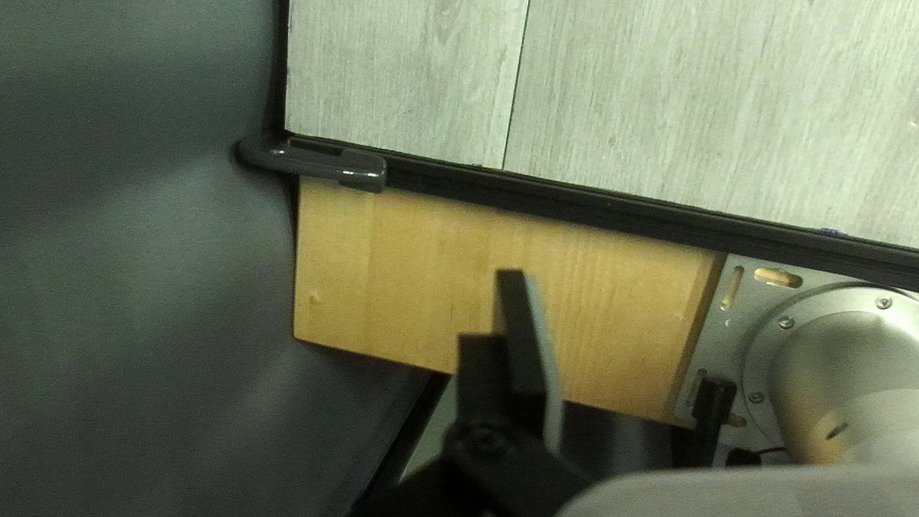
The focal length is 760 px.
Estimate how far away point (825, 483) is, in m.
0.079
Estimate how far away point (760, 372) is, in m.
0.505
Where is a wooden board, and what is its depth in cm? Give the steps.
Position in the image: (402, 252)
Edge pixels: (298, 253), (691, 337)
Apparent span = sqrt((691 - 298)**2 + (337 - 253)**2) = 402 px
Real span ~ 28.8 cm
Depth = focal length * real span / apparent span = 760 * 28.8 / 402 = 54.4 cm
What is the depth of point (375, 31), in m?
0.493
